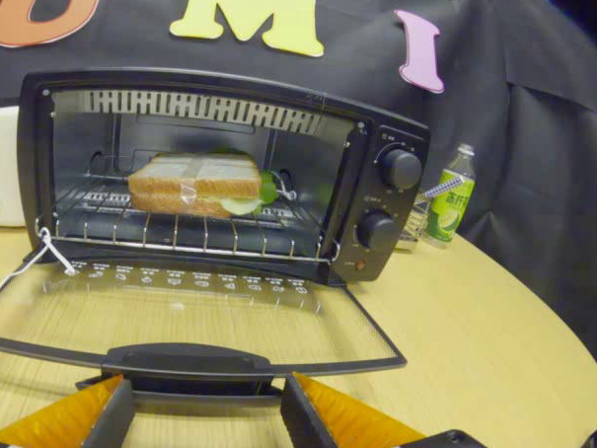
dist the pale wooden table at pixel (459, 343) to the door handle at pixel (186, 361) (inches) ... 10.2
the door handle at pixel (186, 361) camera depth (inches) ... 5.0
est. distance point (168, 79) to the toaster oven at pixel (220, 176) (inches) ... 3.8
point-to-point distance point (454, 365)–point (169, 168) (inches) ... 12.3
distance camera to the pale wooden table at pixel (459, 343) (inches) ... 10.5
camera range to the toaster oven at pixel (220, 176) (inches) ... 9.7
